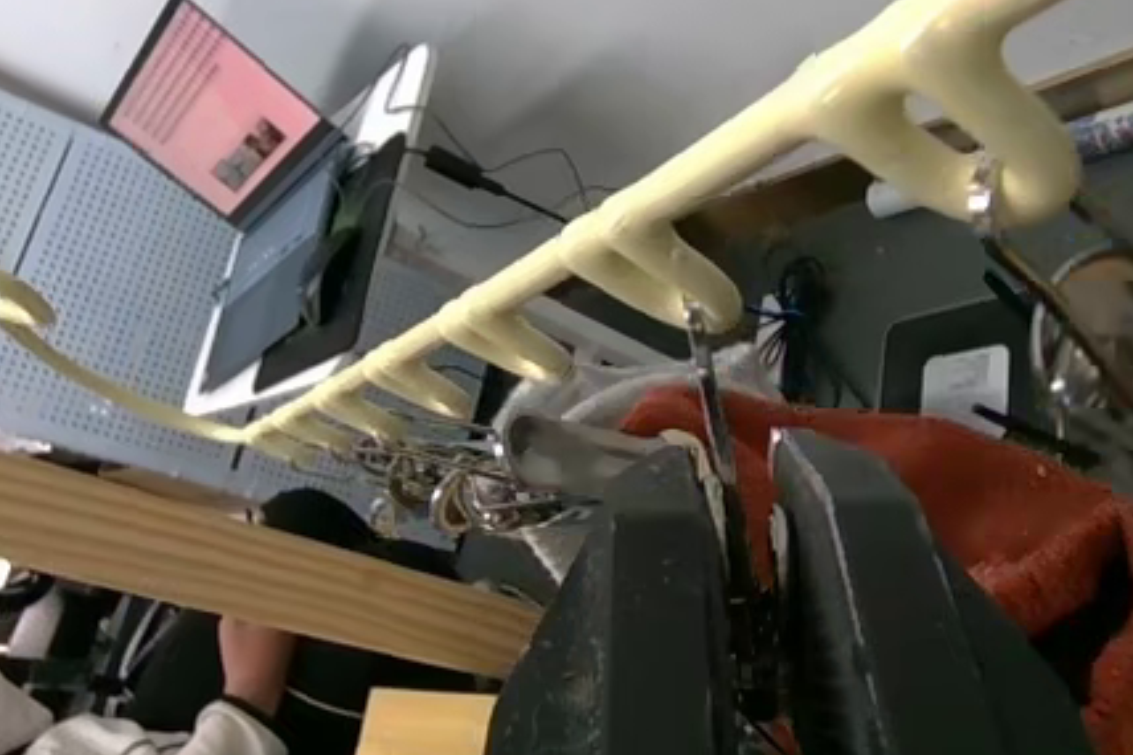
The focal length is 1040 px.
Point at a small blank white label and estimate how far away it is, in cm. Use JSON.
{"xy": [959, 380], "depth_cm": 107.2}
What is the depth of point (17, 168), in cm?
152.3
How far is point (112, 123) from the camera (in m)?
1.389
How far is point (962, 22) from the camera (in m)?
0.082
